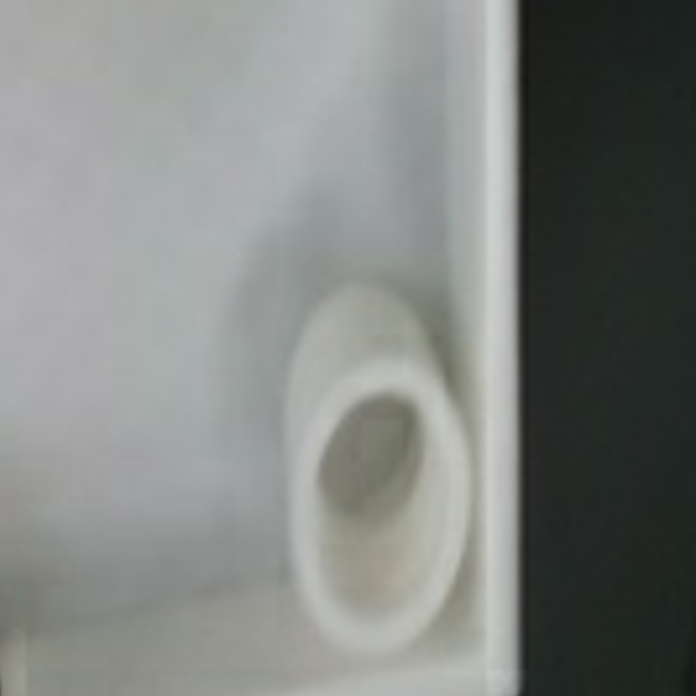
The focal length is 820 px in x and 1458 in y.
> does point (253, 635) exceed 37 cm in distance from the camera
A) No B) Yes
A
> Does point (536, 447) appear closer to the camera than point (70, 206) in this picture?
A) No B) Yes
A
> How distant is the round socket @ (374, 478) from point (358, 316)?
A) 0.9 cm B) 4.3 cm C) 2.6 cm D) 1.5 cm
C
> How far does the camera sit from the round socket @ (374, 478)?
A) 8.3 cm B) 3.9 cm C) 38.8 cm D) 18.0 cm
D
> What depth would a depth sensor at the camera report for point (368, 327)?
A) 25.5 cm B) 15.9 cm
B
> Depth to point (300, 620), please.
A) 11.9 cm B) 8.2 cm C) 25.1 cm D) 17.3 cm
D
